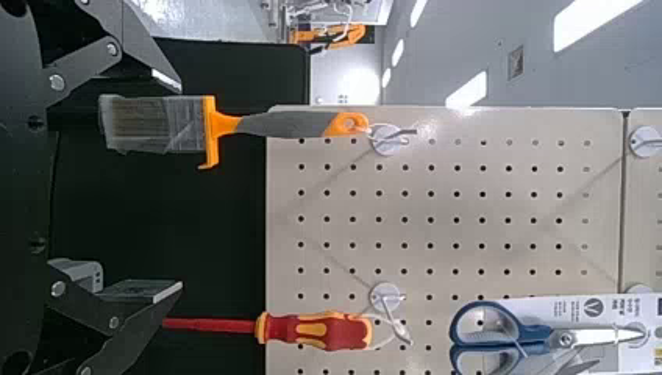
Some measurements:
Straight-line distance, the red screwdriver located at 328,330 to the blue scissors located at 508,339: 0.162 meters.
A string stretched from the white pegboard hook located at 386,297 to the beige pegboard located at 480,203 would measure 0.148 meters.
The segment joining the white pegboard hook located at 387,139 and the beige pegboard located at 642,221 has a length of 0.302 meters.
